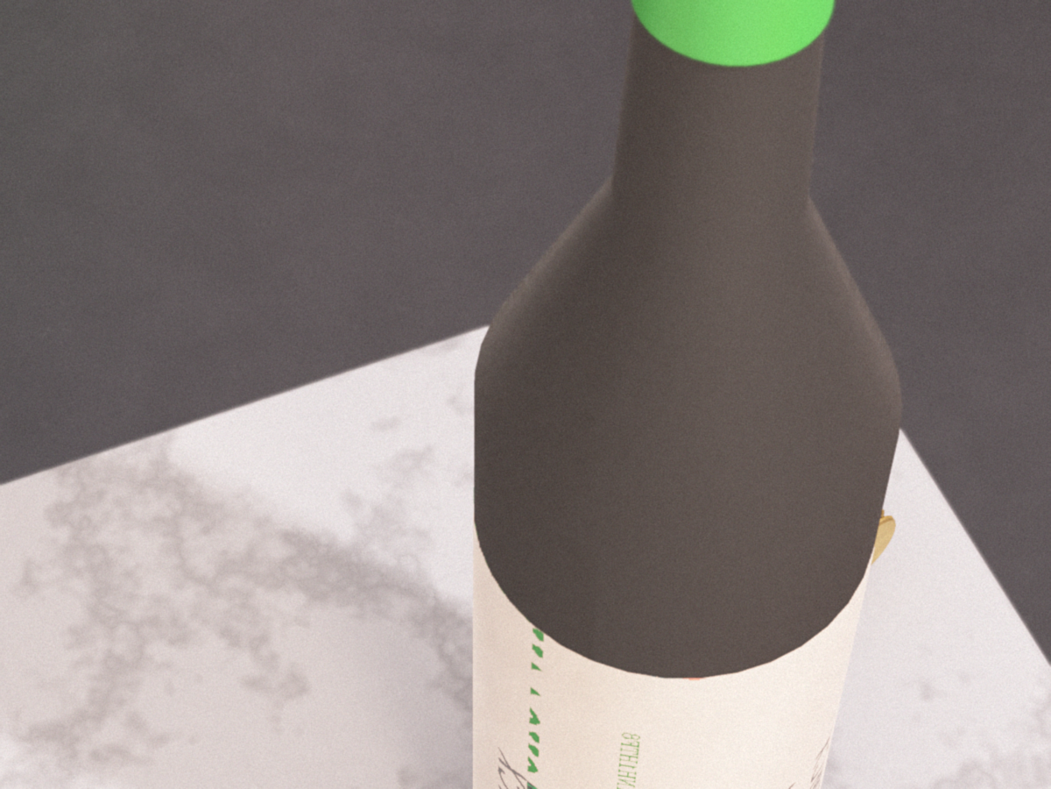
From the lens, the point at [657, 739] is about 48.9 cm away.
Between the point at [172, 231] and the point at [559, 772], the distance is 136.7 cm.
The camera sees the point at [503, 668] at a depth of 50.2 cm.
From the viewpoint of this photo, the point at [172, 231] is 184.1 cm away.
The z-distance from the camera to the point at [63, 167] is 187.5 cm.
